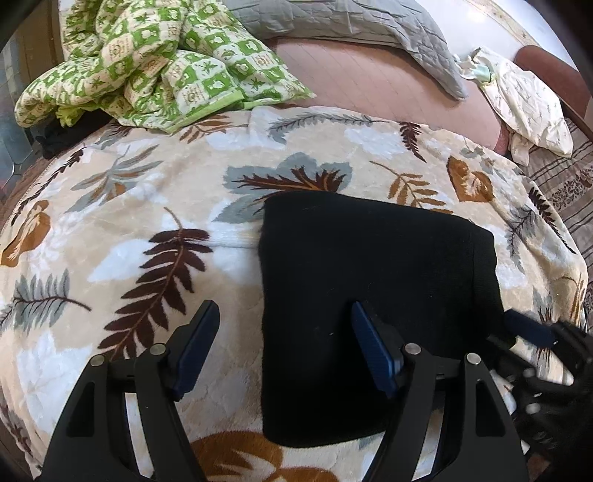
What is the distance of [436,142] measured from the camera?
341mm

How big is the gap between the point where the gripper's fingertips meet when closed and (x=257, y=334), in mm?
37

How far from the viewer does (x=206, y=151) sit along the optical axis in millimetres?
266

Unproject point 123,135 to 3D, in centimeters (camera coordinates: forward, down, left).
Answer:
(30.2, -19.3, 29.2)

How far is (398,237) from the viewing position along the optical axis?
0.135 m

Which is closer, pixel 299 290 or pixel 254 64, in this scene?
pixel 299 290

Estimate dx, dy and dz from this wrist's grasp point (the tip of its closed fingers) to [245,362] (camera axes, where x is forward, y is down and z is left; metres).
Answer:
(0.005, 0.044, 0.026)

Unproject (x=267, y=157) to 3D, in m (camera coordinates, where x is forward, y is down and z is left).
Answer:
(0.265, -0.104, 0.022)

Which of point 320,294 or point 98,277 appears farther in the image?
point 98,277

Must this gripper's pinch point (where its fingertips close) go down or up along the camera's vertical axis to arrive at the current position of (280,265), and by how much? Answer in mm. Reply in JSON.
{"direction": "up", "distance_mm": 22}

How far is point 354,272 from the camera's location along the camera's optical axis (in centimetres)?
12.5

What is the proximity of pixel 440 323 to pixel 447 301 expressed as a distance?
0.053ft

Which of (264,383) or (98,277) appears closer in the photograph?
(264,383)

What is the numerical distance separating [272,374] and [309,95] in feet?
1.359

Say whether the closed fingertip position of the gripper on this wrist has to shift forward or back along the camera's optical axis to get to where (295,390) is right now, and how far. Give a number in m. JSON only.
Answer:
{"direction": "back", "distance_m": 0.035}

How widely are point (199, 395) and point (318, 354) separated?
0.086 metres

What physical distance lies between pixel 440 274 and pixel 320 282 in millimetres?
87

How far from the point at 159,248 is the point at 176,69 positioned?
0.304 m

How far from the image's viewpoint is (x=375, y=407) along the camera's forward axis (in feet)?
0.296

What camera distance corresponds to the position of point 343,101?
16.04 inches

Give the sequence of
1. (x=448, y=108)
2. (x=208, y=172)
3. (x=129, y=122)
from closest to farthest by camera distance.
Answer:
(x=208, y=172) → (x=129, y=122) → (x=448, y=108)

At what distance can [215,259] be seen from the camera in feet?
0.584

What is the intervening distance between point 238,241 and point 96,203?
0.200 m

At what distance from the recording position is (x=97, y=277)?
0.148 m

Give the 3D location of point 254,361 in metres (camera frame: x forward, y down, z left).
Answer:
(0.136, 0.078, 0.020)

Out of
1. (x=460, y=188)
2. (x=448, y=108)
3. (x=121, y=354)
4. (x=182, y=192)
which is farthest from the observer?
(x=448, y=108)

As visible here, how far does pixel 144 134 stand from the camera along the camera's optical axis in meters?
0.295
